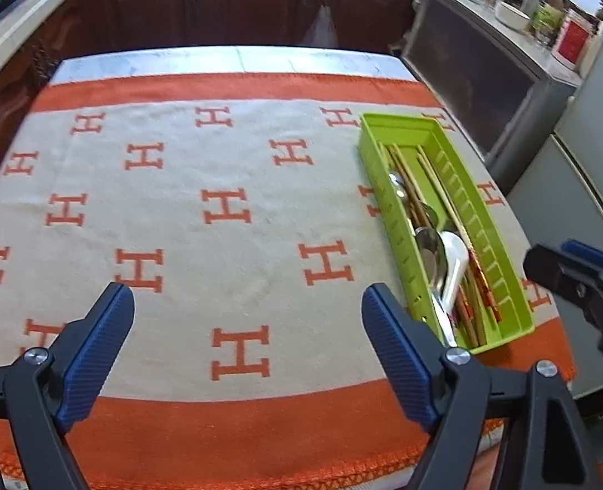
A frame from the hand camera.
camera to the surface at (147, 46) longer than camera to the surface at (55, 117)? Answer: yes
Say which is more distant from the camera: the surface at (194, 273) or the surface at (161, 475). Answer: surface at (194, 273)
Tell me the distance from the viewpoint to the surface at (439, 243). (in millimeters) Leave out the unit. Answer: 320
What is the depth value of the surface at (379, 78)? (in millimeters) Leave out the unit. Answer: 529
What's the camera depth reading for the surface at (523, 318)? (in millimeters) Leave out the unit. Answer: 284
